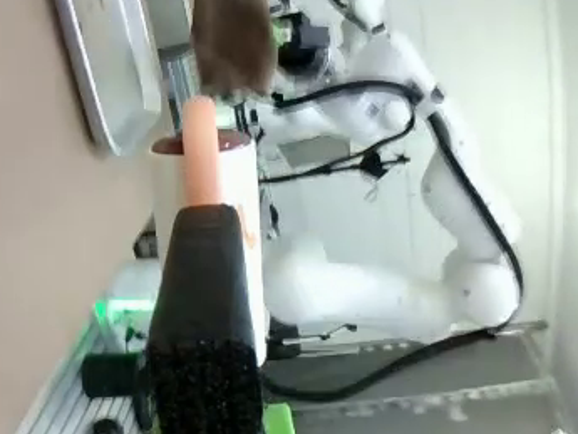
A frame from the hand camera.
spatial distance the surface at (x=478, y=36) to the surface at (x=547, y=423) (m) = 2.6
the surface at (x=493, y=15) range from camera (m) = 3.6
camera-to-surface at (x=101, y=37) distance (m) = 0.8
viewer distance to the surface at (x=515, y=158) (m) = 4.0
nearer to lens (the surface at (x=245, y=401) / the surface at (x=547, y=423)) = surface at (x=245, y=401)
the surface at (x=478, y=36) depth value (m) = 3.7
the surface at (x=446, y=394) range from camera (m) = 4.2
